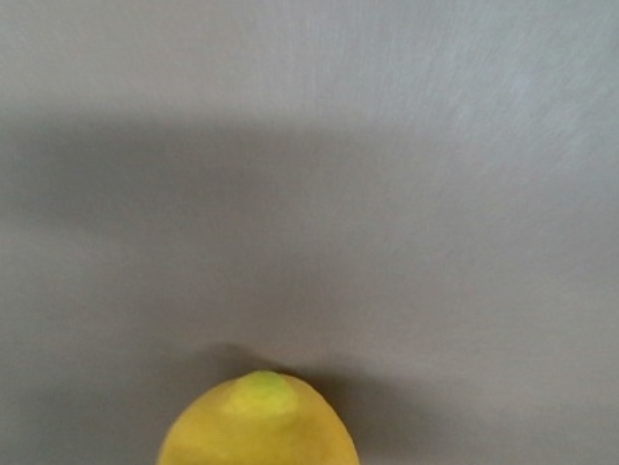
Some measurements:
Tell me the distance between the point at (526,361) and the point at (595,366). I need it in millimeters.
22mm

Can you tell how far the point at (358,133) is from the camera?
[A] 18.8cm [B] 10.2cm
A

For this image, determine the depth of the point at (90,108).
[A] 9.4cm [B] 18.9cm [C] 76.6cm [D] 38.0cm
B

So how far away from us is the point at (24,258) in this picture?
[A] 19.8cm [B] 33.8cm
A

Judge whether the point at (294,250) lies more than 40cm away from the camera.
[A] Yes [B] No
B

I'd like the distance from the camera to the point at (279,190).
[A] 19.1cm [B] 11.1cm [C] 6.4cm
A

